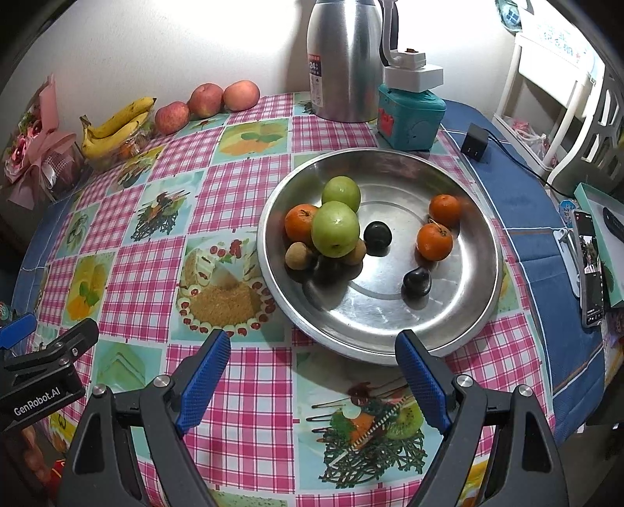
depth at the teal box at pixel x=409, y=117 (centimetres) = 24.2
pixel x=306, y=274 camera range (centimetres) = 21.3
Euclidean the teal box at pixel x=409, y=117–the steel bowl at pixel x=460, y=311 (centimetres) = 24.0
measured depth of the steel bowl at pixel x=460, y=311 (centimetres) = 17.8
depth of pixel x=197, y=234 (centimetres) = 25.0
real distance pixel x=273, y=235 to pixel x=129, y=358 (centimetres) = 20.2
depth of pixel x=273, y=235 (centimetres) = 21.3
